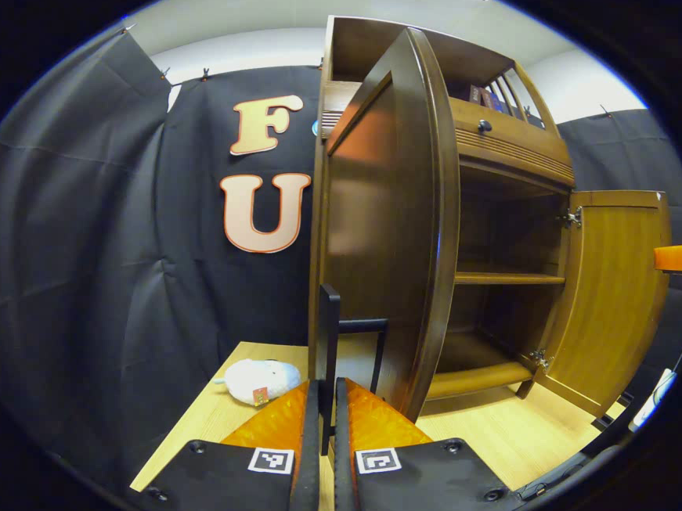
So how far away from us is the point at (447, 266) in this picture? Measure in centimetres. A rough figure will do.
Approximately 11 cm

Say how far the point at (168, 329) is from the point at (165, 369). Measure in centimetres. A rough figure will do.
Approximately 18 cm

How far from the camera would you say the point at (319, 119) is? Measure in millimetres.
Approximately 345 mm

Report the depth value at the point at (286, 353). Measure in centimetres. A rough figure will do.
Approximately 85 cm

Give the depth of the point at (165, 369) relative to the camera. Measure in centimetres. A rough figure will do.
Approximately 68 cm

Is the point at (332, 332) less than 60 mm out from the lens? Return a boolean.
False

